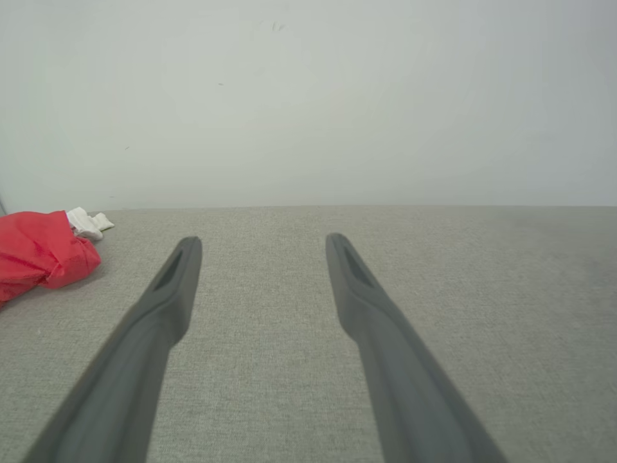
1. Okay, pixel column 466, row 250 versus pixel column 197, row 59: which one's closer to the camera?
pixel column 466, row 250
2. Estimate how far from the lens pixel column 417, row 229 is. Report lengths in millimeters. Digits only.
418
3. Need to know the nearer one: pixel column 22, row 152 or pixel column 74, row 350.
pixel column 74, row 350
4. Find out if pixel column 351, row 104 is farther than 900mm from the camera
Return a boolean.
False
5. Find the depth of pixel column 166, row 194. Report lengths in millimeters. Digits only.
664
